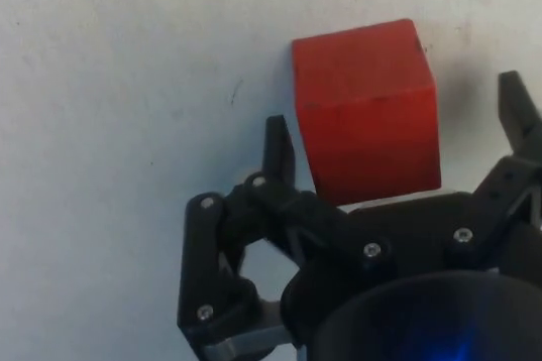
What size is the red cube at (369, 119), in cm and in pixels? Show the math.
Physical span ≈ 6.7 cm
Edges: (352, 29), (384, 196)
Span in pixels = √((384 − 352)² + (196 − 29)²) = 170 px
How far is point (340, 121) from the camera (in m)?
0.215
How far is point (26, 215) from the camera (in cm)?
30.3
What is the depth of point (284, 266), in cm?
34.0
